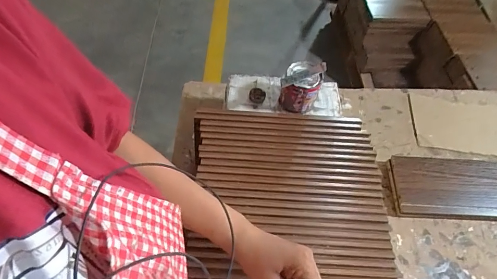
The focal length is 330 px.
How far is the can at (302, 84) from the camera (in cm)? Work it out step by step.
Opposite edges: (302, 61), (302, 113)
True size ≈ 9.3 cm
Size in the image = 113 - 61 = 52 px
Depth = focal length · true size / size in the image = 330 · 9.3 / 52 = 59.0 cm
